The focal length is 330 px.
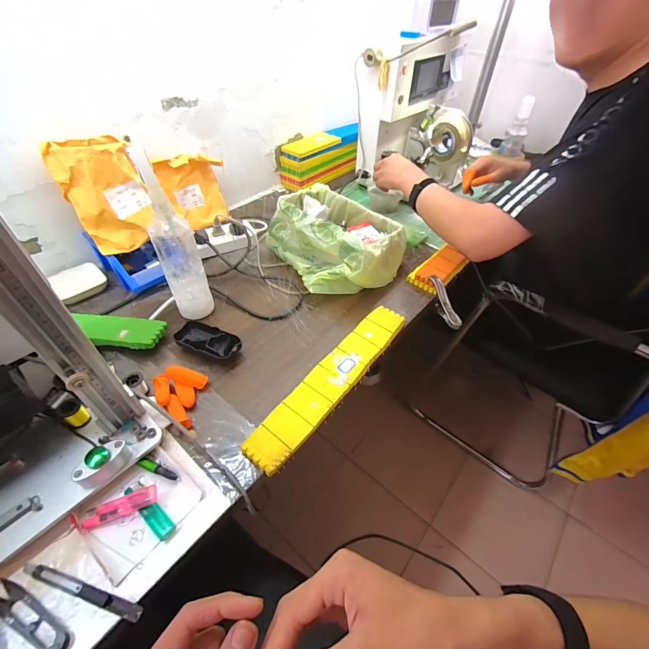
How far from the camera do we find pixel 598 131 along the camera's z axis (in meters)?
0.495

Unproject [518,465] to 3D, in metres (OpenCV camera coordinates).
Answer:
(0.609, 0.444, 1.035)

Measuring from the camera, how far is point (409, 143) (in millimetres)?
958

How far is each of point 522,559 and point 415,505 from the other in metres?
0.300

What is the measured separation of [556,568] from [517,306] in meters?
0.743

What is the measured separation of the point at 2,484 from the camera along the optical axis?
1.293 ft

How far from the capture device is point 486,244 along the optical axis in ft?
1.908

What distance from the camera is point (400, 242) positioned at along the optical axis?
65.9 cm

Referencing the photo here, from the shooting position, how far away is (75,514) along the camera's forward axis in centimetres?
37.1

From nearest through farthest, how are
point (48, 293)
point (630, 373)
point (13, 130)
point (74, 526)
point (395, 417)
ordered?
point (48, 293)
point (74, 526)
point (13, 130)
point (630, 373)
point (395, 417)

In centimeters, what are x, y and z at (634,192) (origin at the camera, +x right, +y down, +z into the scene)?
(52.3, -22.2, 55.5)

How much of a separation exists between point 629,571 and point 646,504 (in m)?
0.208

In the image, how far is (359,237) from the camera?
68.3cm

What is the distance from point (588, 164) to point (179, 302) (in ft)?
2.370

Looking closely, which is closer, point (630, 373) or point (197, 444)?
point (197, 444)

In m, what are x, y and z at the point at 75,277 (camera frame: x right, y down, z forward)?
(-0.515, -0.097, 0.681)

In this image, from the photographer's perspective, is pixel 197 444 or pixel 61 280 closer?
pixel 197 444

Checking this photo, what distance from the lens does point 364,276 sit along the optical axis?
610mm

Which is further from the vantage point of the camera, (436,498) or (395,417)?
(395,417)

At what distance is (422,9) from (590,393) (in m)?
0.952

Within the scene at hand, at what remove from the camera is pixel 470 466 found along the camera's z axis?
1.062 metres

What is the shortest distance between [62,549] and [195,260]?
41.0 cm

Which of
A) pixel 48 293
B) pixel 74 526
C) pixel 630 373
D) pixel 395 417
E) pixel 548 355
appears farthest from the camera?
pixel 395 417
